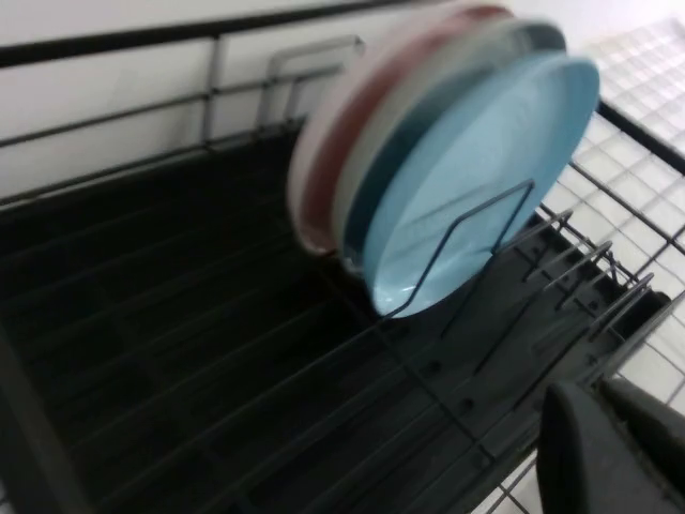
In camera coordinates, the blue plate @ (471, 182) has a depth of 0.406 m.
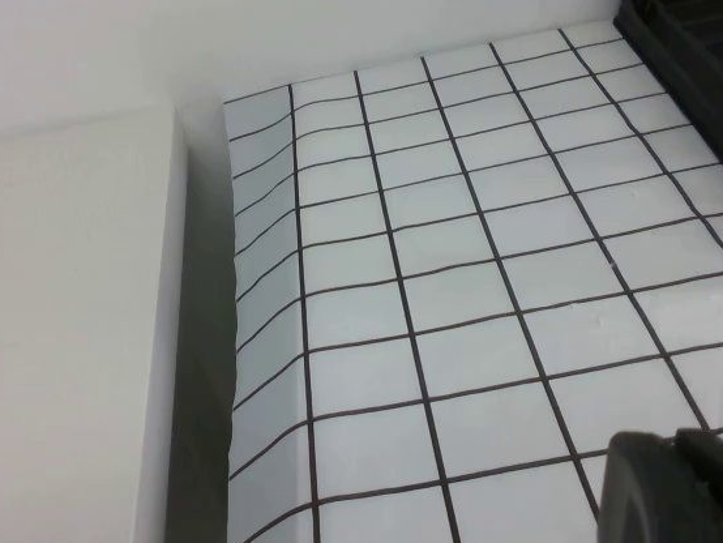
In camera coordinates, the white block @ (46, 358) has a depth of 0.398 m.
